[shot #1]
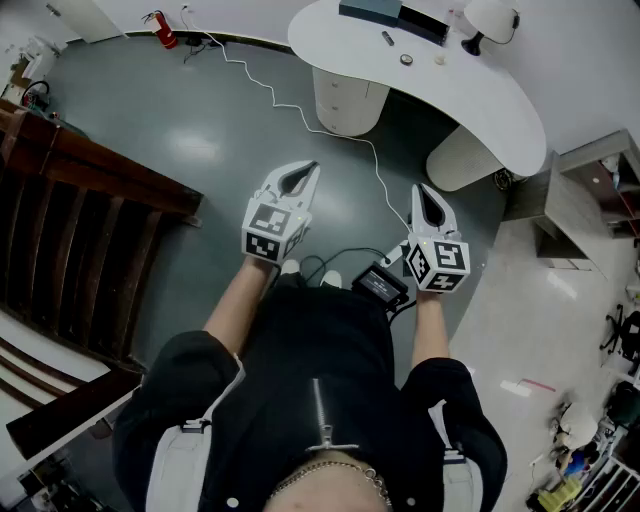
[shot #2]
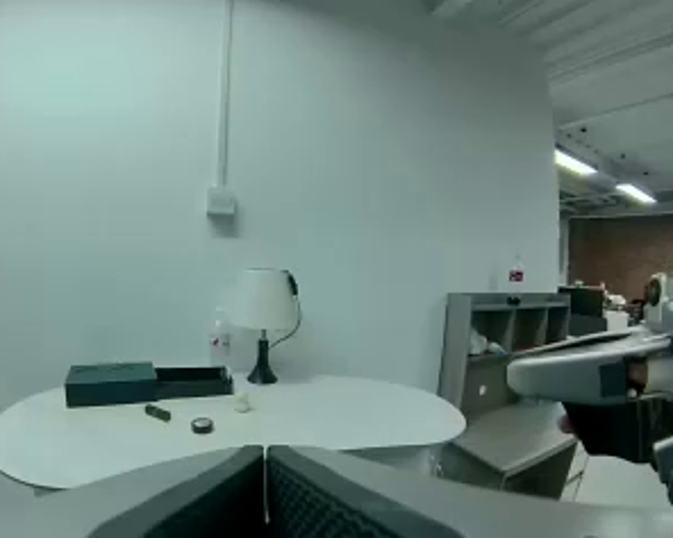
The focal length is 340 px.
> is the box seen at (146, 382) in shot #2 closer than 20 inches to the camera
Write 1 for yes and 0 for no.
0
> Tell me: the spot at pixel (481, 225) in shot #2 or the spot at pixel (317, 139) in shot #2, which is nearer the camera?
the spot at pixel (317, 139) in shot #2
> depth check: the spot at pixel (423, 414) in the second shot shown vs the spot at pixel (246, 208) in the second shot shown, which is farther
the spot at pixel (246, 208) in the second shot shown
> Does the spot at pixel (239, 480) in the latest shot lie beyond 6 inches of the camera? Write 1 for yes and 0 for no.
0
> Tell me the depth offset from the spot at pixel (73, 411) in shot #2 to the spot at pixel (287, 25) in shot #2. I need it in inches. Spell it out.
twenty-one inches
